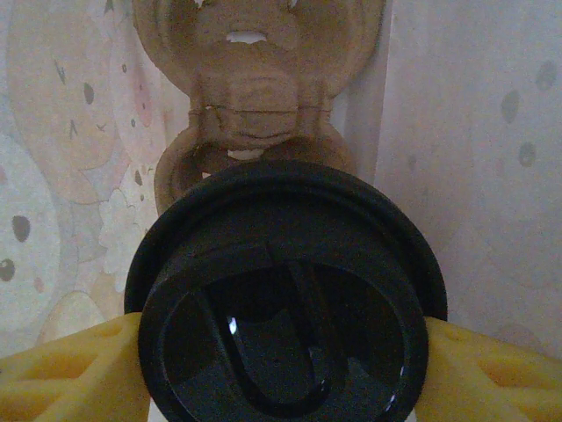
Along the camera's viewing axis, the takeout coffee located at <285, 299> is 0.075 metres out.
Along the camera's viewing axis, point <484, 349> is 0.073 metres out.
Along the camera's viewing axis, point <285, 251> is 0.069 metres out.
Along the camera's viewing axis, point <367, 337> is 0.078 metres out.
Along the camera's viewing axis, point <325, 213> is 0.082 metres out.
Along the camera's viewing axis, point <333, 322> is 0.077 metres out.
